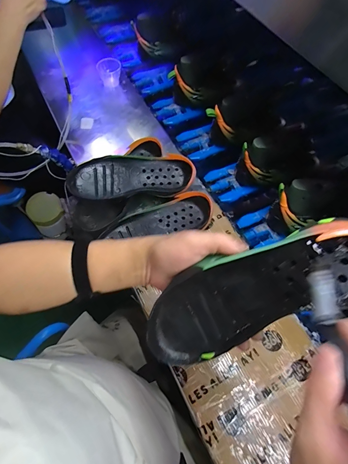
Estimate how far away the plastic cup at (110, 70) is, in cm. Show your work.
Opposite edges: (109, 57), (109, 88)
Physical size ~ 8.4 cm
Size in pixels = 88 - 57 = 31 px
Focal length ~ 280 px
Distance = focal length * physical size / size in pixels = 280 * 8.4 / 31 = 75.9 cm
